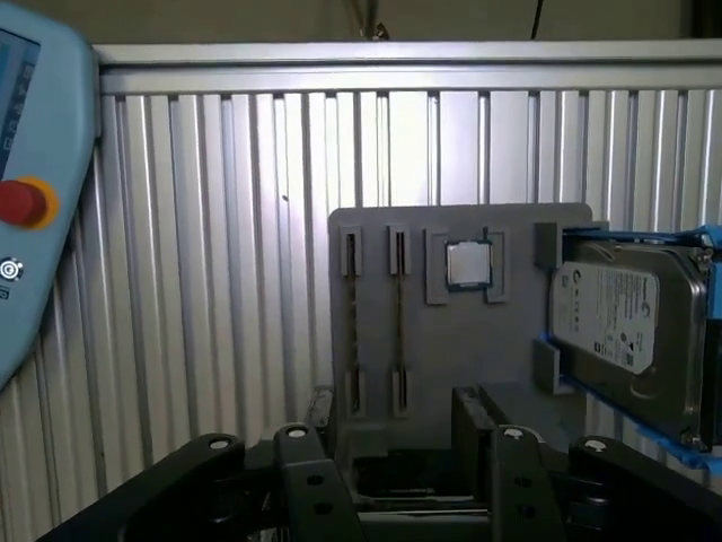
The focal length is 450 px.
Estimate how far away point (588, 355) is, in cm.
29.8
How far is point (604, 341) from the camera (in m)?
0.279
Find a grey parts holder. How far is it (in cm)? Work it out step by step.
Pixel: (417, 333)
Endpoints: (332, 332), (545, 327)
Apparent span = sqrt((545 - 332)**2 + (332 - 327)**2) = 213 px
Physical span ~ 17.0 cm
Distance from the camera = focal length * physical span / apparent span = 450 * 17.0 / 213 = 35.9 cm
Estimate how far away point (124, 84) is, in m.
0.332
